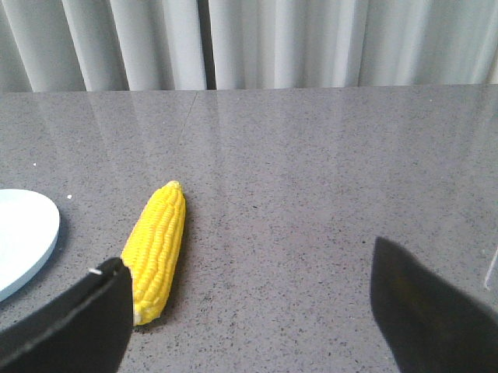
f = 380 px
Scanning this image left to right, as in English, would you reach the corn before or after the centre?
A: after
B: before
B
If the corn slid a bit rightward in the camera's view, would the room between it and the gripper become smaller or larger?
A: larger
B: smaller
B
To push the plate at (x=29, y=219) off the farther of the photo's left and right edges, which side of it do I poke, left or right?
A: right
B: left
B
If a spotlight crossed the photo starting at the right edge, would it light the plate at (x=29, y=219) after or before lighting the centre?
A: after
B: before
A
